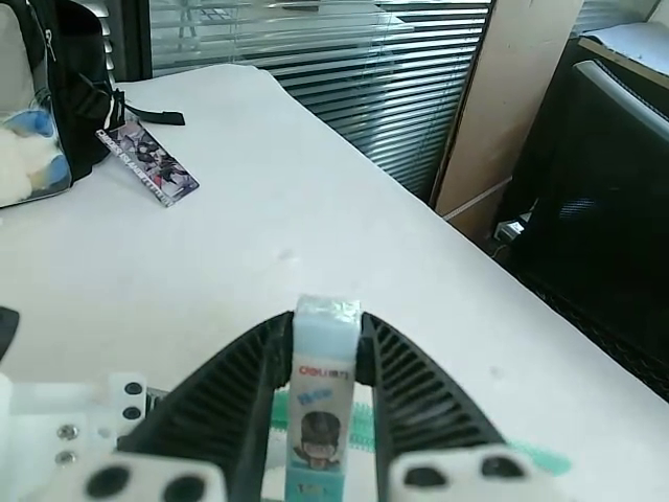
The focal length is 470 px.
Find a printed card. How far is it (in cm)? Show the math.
Location: (147, 161)
Edge pixels: (116, 128), (183, 195)
Span in the image = √((183 - 116)² + (195 - 128)²) = 95 px
Real span ≈ 10.1 cm
Depth = focal length · real span / span in the image = 470 · 10.1 / 95 = 50.0 cm
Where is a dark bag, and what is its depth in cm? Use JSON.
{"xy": [58, 73], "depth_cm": 42.2}
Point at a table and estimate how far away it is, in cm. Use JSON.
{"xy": [315, 209], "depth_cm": 55.3}
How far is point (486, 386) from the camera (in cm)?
42.9
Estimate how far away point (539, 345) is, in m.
0.480
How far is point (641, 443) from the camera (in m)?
0.421
